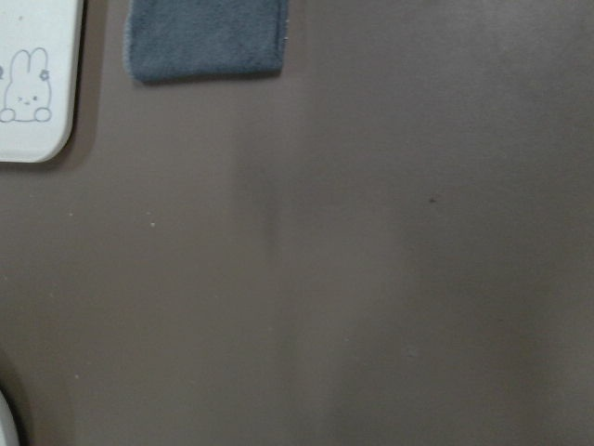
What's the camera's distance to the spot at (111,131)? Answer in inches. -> I'd say 13.4 in.
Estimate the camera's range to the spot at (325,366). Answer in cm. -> It's 28.0 cm away.
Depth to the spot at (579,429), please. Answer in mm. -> The camera is 234 mm from the spot at (579,429).
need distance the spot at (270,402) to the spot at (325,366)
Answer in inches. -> Close to 1.9 in.
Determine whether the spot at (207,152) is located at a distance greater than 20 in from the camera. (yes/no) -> no
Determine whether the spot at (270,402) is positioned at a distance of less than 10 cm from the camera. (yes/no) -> no
